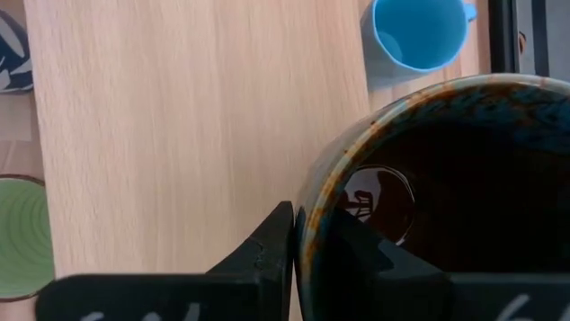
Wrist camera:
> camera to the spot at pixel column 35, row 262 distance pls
Around 20.6 cm.
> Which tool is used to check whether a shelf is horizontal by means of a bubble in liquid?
A spirit level
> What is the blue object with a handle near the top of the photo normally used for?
It is normally used for holding drinks.
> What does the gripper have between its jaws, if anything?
The rim of a large, dark, glazed vessel is between the gripper's jaws.
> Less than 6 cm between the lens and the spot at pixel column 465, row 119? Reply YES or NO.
NO.
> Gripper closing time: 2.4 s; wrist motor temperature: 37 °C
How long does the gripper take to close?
2.4 s
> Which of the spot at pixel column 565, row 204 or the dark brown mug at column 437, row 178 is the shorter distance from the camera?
The spot at pixel column 565, row 204.
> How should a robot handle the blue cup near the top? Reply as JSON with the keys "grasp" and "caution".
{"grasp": "hold it gently by the rim or handle", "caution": "keep it upright in case there is liquid inside"}
